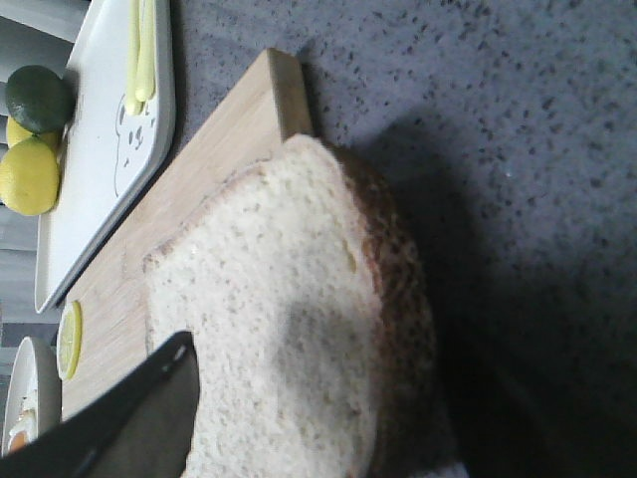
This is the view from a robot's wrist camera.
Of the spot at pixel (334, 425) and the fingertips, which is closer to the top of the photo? the fingertips
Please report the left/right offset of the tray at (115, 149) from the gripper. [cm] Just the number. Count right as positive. -17.1
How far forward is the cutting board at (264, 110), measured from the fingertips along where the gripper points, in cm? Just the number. 9.8
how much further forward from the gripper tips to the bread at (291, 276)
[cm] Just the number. 2.3
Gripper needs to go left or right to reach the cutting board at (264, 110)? left
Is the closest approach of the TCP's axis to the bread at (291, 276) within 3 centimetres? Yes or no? yes
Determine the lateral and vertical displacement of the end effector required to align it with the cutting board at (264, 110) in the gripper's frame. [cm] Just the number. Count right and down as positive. [-2.4, -4.7]
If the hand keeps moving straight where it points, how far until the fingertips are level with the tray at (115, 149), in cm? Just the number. 30.6
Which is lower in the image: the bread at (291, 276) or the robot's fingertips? the robot's fingertips
